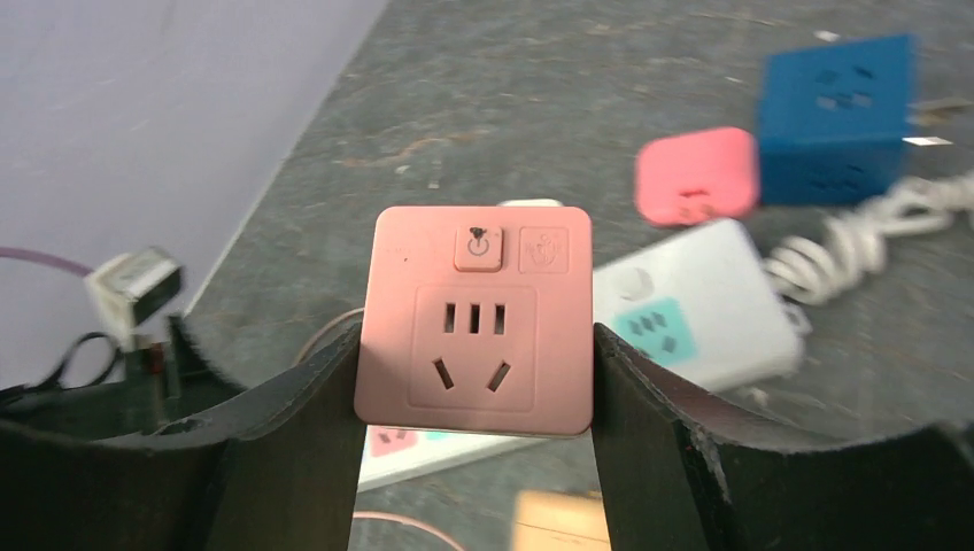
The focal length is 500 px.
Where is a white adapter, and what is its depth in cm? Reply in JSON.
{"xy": [688, 301], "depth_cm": 25.0}
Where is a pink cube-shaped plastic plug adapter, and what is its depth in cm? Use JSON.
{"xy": [474, 350], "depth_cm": 12.0}
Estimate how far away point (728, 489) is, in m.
0.06
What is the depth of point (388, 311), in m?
0.13
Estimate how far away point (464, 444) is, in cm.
28.2
